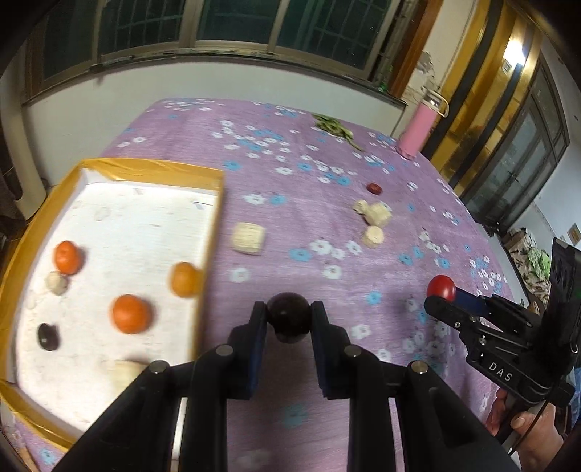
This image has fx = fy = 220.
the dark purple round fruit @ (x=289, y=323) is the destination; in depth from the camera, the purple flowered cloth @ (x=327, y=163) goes closer
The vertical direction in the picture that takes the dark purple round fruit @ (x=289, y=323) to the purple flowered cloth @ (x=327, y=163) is up.
